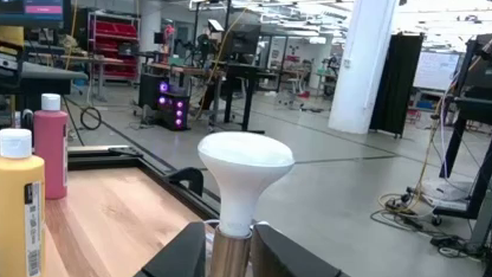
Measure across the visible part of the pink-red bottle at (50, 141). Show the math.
Physical span: about 16.4 cm
Edges: (49, 198), (51, 94)
Span in the image = sqrt((51 - 49)^2 + (198 - 94)^2) = 104 px
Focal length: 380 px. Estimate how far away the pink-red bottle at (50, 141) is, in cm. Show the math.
Distance = focal length * physical span / span in the image = 380 * 16.4 / 104 = 59.9 cm
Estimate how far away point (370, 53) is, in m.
5.855
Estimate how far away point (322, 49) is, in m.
6.330
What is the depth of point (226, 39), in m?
4.930
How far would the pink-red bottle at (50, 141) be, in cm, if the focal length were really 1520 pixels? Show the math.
Distance = focal length * physical span / span in the image = 1520 * 16.4 / 104 = 239.7 cm
